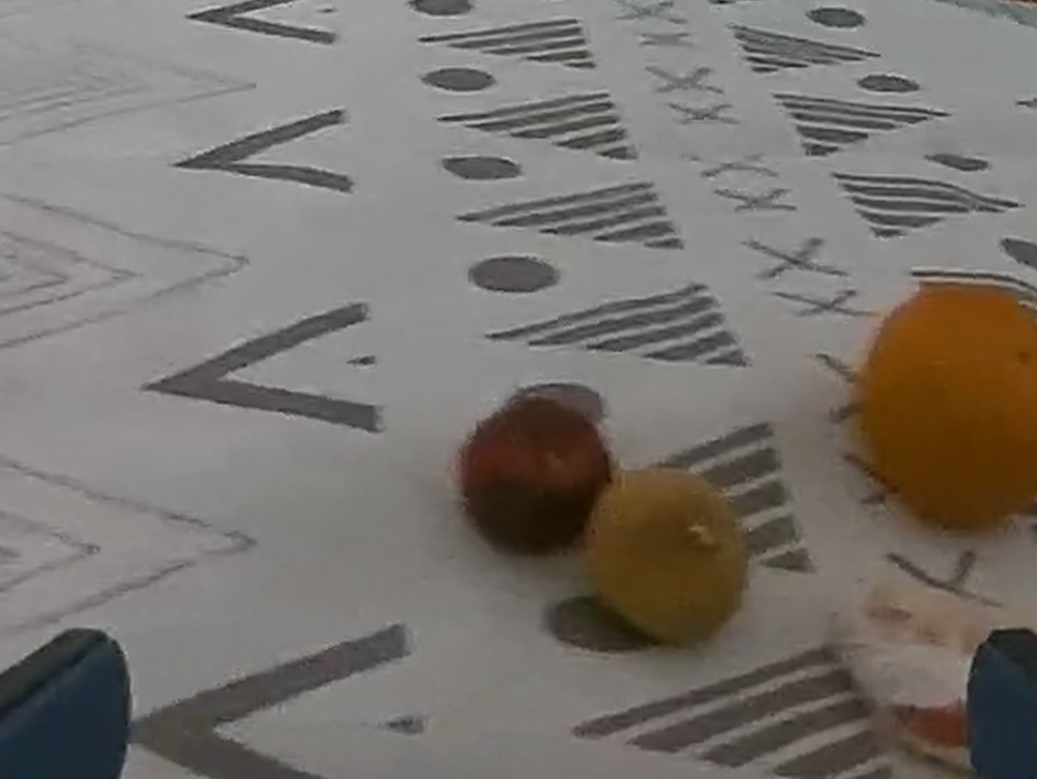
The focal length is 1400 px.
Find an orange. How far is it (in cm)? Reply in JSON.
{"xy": [968, 396], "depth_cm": 23.6}
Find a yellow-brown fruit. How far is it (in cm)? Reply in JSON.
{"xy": [667, 540], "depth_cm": 21.4}
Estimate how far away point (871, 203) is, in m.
0.335
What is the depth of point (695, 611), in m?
0.215
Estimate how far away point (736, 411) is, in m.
0.261
